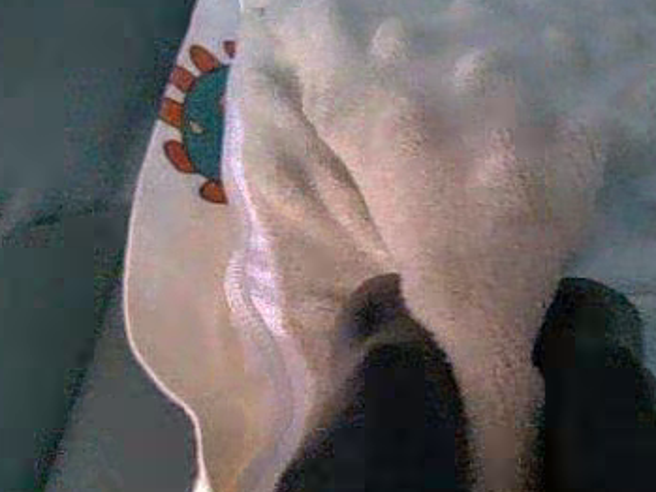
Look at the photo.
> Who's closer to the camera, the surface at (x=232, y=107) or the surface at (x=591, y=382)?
The surface at (x=591, y=382) sits closer.
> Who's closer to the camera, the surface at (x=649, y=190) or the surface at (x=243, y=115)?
The surface at (x=649, y=190) sits closer.
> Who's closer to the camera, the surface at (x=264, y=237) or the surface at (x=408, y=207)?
The surface at (x=408, y=207) sits closer.
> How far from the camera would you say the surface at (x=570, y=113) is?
Somewhere near 0.118 metres.
